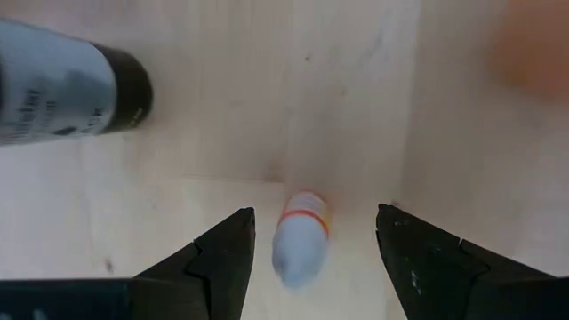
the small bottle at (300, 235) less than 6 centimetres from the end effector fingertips Yep
